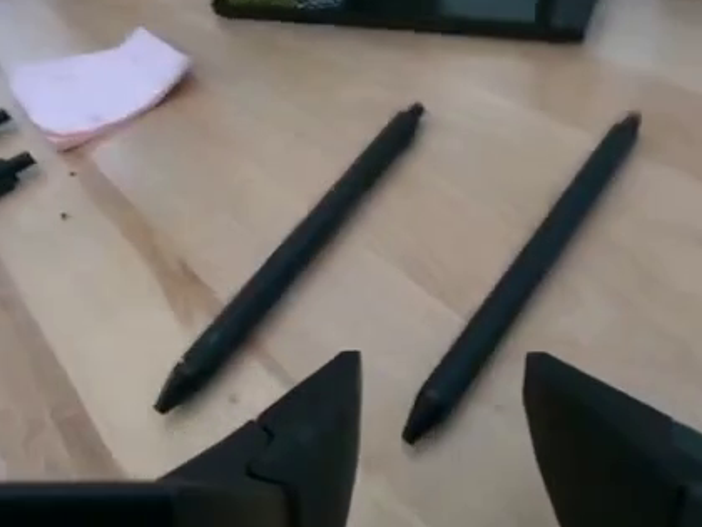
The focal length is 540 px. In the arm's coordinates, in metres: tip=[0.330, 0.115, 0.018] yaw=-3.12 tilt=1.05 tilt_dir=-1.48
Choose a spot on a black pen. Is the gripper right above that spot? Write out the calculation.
Black pen: at (445, 387)
Spot straight below the gripper: (450, 446)
Error right in the image ≈ -0.001 m
Error up in the image ≈ 0.013 m
Image right, in the arm's axes = (cos(yaw), sin(yaw)) = (cos(-3.12), sin(-3.12)) = (-1.000, -0.022)
Image up, in the arm's axes = (-sin(yaw), cos(yaw)) = (0.022, -1.000)
Move = error right × image right + error up × image up = -0.001 × (-1.000, -0.022) + 0.013 × (0.022, -1.000) = (0.001, -0.013) m
New position = tip + move = (0.330, 0.115) + (0.001, -0.013) = (0.331, 0.102) m
Distance to move = √(0.001² + (-0.013)²) = 0.013 m
Lined up (within 0.02 m)? 0.013 < 0.02, so yes
